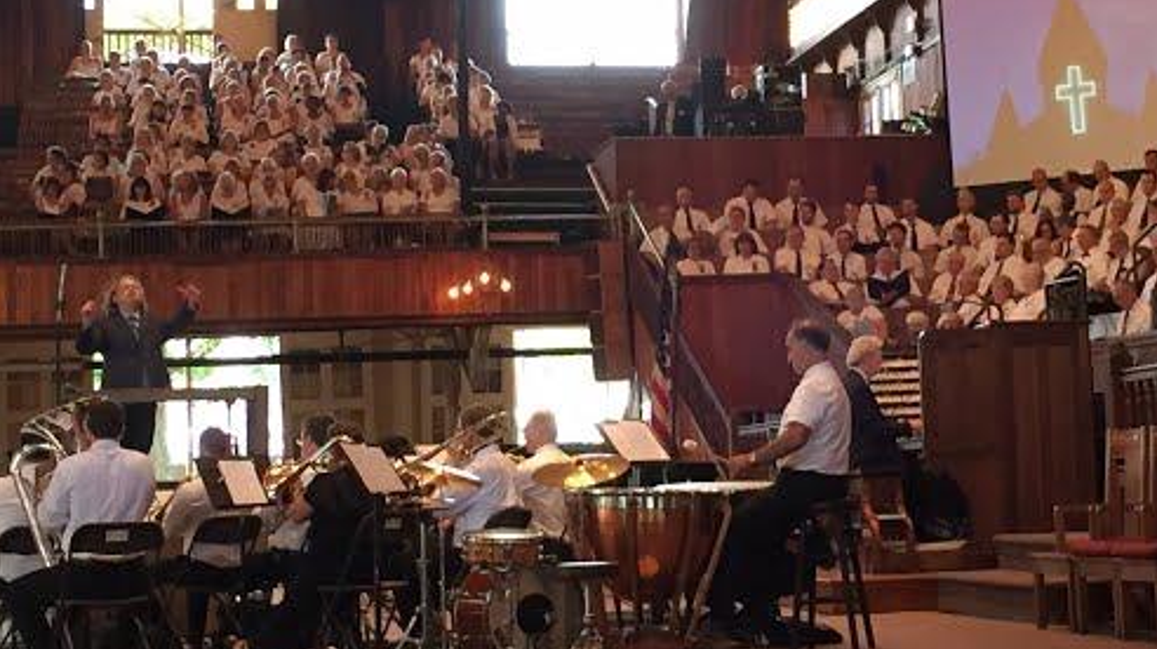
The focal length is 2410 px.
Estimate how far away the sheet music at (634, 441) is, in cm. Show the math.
Endpoints: (599, 425), (670, 458)
Actual span ≈ 33.2 cm
Apparent span = √((670 - 599)² + (458 - 425)²) = 78 px
Distance from the camera = focal length · actual span / apparent span = 2410 · 33.2 / 78 = 1025.8 cm
